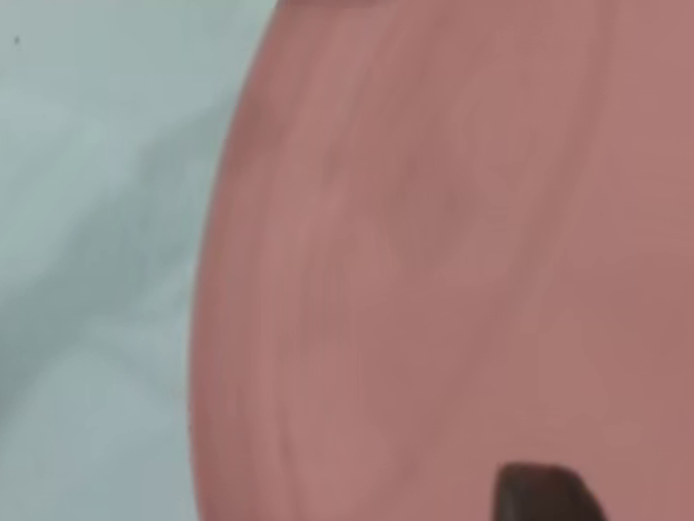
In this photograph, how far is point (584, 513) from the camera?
112mm

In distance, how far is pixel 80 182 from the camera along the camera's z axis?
0.62 meters

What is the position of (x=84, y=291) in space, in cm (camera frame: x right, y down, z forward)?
(-12.5, 1.5, 58.6)

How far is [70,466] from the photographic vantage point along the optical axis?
21.54 inches

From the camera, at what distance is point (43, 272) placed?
23.81 inches

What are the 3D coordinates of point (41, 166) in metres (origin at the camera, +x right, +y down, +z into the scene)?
(-0.159, -0.049, 0.637)

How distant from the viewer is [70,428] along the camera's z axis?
21.90 inches

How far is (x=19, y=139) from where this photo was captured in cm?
65.4

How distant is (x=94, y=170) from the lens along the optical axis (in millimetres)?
614

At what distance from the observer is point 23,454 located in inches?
22.21

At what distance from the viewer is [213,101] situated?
592 mm
